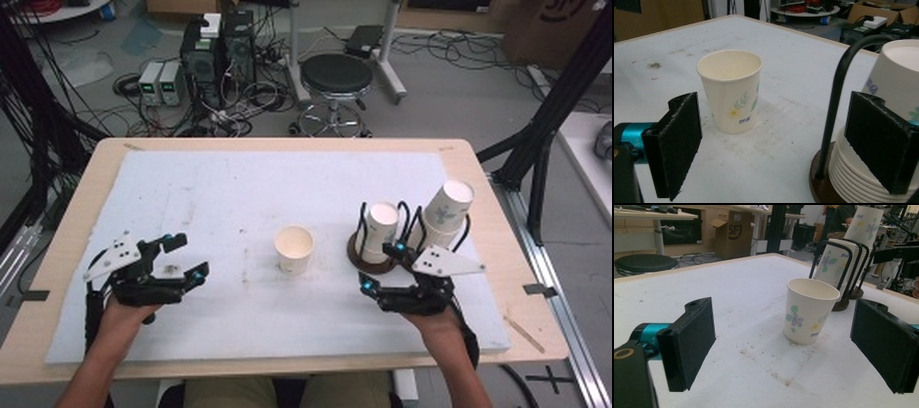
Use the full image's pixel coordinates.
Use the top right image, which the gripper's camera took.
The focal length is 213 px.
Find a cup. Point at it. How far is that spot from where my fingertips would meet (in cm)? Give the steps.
Where the fingertips would meet: at (773, 129), depth: about 11.2 cm
Cup: at (731, 90), depth: about 21.3 cm
Ahead = object depth - fingertip depth = 21.3 - 11.2 = 10.1 cm
Right of the fingertips: about -3.4 cm
Down from the fingertips: about -3.3 cm
Straight-line distance = sqrt(ahead^2 + right^2 + down^2) = sqrt(10.1^2 + (-3.4)^2 + (-3.3)^2) = 11.2 cm
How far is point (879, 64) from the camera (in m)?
0.126
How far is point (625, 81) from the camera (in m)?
0.362
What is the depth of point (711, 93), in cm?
22.3
